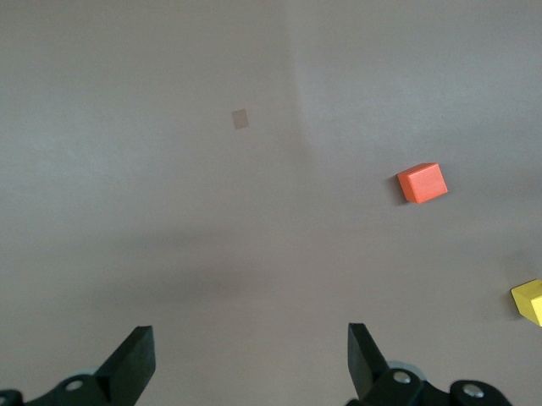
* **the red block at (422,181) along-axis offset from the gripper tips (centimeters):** 35
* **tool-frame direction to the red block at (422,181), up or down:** up
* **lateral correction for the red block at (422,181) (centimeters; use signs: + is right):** +24
